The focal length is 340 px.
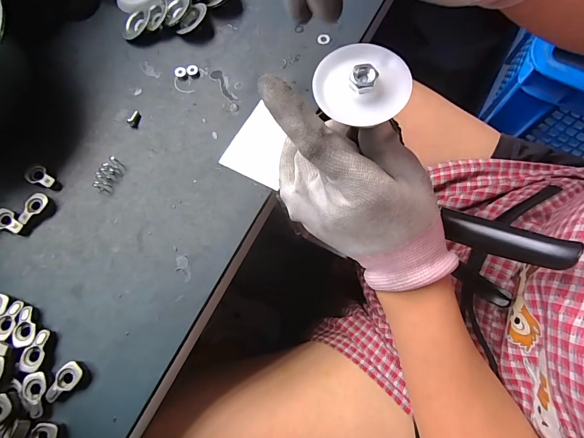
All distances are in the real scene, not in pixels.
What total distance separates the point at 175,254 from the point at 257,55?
0.673ft

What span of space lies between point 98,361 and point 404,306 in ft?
0.747

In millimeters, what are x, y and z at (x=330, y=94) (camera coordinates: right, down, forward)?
(20, -65, 176)

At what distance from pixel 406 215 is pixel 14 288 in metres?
0.302

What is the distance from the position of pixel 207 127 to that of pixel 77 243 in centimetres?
14.8

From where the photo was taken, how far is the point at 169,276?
270 millimetres

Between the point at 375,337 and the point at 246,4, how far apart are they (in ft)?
1.231

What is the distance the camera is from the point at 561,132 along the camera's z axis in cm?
46.6

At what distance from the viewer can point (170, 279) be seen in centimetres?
26.9

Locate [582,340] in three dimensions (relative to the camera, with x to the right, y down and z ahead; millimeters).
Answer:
(159, 66, 180)

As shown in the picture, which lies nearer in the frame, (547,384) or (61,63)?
(547,384)

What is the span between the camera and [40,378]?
24.3cm

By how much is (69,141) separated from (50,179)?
4.3 centimetres

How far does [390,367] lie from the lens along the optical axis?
12.96 inches

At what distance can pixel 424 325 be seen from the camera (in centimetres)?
21.8

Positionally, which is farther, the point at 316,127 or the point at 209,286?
the point at 209,286

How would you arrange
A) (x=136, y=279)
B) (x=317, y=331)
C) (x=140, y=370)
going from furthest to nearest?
(x=317, y=331)
(x=136, y=279)
(x=140, y=370)

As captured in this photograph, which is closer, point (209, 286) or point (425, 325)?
point (425, 325)

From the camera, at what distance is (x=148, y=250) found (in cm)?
27.7

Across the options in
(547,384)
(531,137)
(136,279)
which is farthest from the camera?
(531,137)

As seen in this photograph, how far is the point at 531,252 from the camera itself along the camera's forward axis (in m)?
0.196

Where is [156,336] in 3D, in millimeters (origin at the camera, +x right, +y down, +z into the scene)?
(-103, 89, 254)

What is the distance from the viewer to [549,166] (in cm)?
35.7
